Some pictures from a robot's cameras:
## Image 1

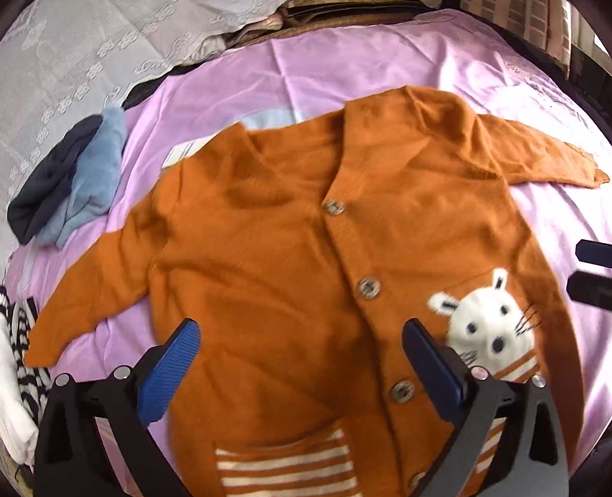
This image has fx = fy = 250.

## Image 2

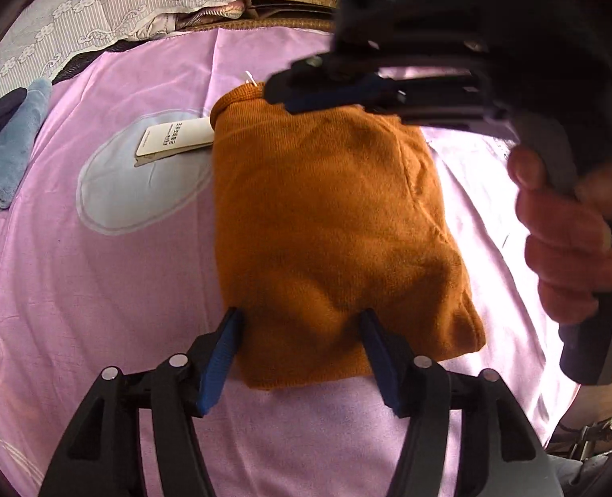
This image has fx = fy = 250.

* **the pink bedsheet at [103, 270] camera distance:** 13 centimeters
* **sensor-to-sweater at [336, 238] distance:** 12 centimeters
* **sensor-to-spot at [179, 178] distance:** 17 centimeters
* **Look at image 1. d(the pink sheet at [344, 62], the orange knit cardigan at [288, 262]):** 35 centimeters
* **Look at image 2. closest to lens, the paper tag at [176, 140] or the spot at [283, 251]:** the spot at [283, 251]
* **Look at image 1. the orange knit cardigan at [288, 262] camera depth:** 16 centimeters
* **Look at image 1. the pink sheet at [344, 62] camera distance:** 31 centimeters
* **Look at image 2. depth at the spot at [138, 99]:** 22 centimeters
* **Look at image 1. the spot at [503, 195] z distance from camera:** 15 centimeters
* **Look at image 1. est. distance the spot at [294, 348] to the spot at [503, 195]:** 20 centimeters
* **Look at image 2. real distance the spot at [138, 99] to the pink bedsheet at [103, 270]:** 24 centimeters
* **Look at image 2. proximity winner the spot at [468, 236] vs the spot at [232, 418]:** the spot at [232, 418]
